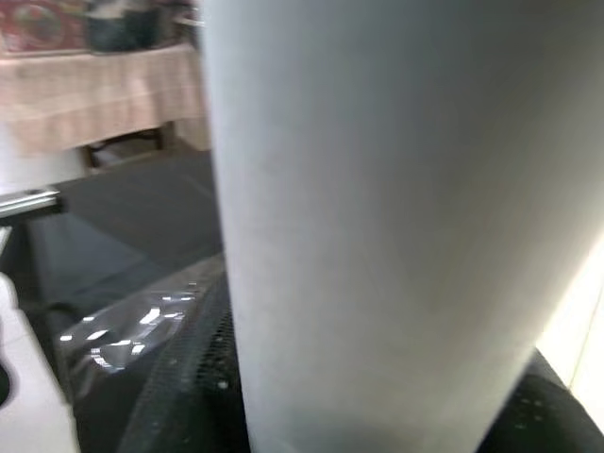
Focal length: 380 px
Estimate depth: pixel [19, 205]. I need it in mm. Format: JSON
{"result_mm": 197}
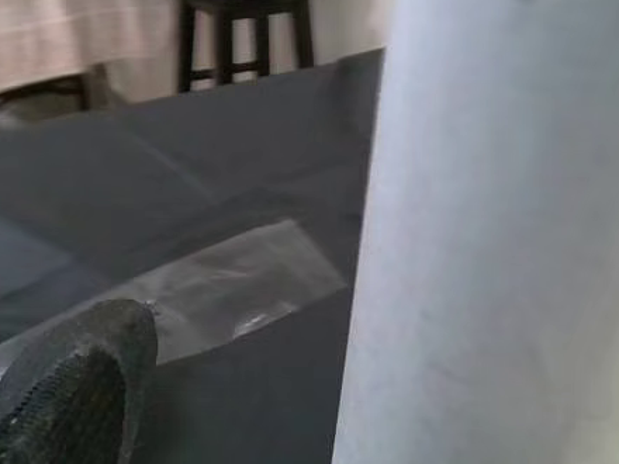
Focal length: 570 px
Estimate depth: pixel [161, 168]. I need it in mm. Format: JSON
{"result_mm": 376}
